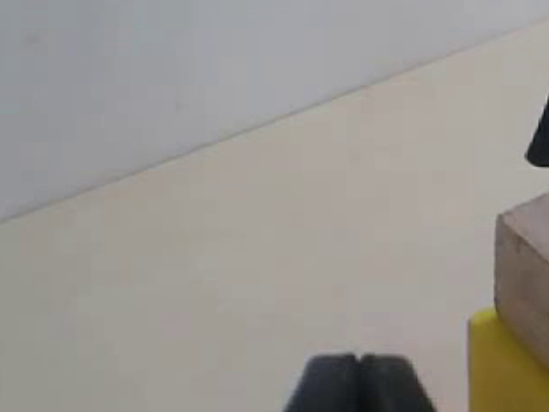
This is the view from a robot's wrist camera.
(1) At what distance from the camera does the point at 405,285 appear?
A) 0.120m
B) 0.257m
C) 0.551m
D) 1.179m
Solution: C)
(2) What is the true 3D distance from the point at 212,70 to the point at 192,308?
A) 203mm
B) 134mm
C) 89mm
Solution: A)
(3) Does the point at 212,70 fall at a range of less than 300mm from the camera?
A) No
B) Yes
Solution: A)
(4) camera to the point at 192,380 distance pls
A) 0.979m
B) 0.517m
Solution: B)
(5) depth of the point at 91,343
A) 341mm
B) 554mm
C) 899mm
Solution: B)
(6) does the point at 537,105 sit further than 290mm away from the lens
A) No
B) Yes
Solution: B)
